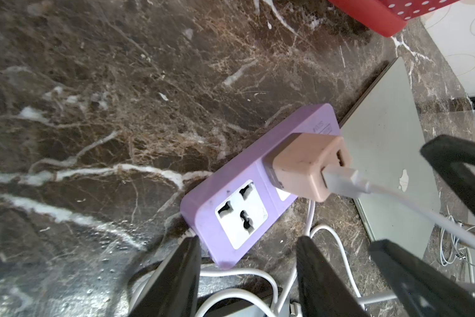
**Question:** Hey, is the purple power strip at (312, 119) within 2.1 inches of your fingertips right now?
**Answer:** Nope

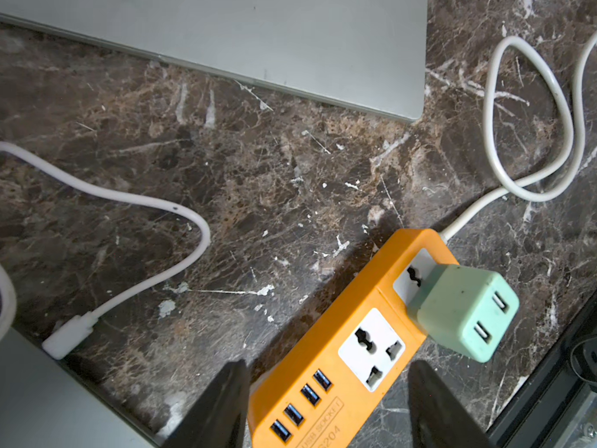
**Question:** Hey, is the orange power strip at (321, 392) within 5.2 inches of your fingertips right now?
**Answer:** Yep

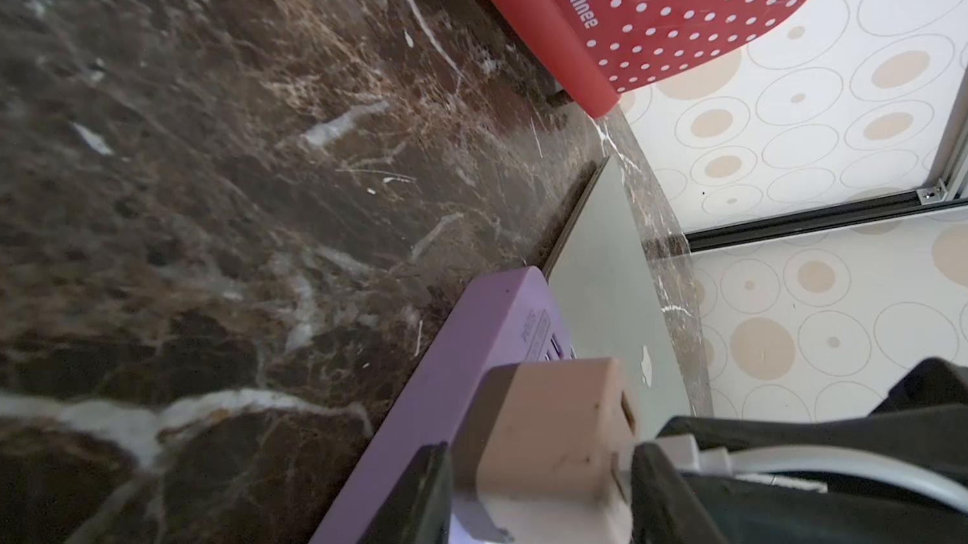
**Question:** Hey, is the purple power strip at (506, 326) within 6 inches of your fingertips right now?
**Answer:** Yep

